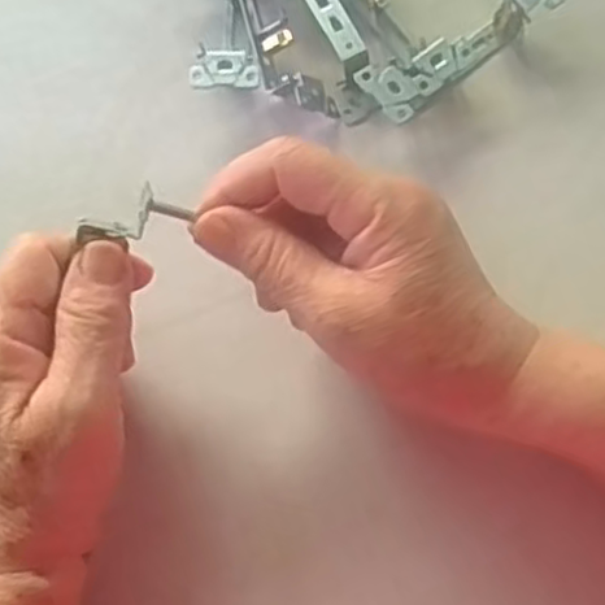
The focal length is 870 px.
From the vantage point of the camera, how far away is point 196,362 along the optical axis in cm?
40.0

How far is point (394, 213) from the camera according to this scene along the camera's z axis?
30.6 cm

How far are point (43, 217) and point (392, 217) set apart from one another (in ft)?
0.66

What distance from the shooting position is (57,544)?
0.32m

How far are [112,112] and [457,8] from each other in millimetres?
180

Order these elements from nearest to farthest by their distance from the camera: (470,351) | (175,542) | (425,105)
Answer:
(470,351), (175,542), (425,105)

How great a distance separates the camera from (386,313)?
12.00 inches

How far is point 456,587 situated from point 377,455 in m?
0.07

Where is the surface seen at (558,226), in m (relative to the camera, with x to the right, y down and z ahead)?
(0.121, -0.036, 0.401)

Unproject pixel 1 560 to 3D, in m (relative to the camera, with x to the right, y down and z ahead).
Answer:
(-0.106, 0.092, 0.319)

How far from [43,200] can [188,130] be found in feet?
0.26

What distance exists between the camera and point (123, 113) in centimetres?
44.2

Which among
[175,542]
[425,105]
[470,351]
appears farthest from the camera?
[425,105]

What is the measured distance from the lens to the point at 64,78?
0.45 m

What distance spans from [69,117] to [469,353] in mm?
247

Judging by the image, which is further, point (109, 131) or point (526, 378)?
point (109, 131)

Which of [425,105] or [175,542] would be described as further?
[425,105]

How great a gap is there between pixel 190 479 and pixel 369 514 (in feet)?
0.26

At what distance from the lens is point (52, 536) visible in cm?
32.1

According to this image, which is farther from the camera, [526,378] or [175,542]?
[175,542]

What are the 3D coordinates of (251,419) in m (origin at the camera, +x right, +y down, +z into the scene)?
(-0.022, 0.052, 0.387)

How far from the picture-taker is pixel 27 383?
12.53 inches

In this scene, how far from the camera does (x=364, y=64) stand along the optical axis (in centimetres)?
41.2
